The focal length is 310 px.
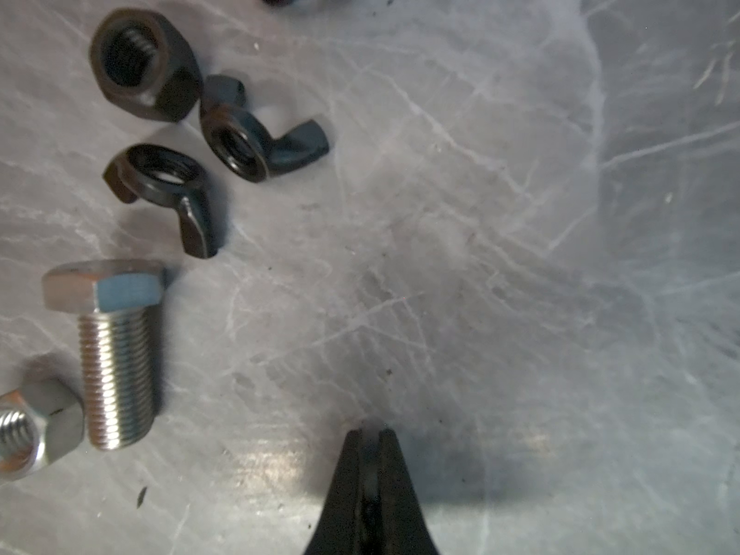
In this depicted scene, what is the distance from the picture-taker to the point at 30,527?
4.27 inches

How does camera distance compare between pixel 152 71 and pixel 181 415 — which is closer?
pixel 152 71

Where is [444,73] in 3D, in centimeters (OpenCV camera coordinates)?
(2.2, -5.6, 9.0)

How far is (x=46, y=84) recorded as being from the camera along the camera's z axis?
0.320ft

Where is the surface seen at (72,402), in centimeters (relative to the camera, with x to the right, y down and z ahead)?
(-9.5, 3.7, 10.1)

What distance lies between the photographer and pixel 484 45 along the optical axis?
0.290ft

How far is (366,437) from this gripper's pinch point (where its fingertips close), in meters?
0.004

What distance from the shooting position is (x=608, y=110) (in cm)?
8.8

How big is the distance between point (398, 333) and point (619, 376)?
66mm

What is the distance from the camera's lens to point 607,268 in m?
0.091

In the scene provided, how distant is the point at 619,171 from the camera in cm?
8.9

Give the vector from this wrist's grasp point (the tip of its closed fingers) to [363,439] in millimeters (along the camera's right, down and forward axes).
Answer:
(-1, -1, 3)

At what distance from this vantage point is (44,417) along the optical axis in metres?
0.093

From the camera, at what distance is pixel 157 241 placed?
0.099 m

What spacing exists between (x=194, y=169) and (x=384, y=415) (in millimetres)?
90

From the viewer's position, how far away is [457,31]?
89mm

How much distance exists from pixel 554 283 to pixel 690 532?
0.267ft

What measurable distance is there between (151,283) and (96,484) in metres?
0.073

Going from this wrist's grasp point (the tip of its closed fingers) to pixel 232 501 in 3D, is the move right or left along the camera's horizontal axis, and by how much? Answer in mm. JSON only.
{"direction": "left", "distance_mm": 44}

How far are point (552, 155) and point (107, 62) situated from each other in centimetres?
12.6

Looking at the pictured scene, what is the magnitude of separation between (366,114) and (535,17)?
0.054m

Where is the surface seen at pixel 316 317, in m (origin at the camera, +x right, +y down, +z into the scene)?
(-0.017, 0.011, 0.097)

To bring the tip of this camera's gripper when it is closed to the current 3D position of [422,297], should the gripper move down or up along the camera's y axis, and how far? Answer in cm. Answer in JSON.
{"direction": "up", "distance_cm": 4.2}
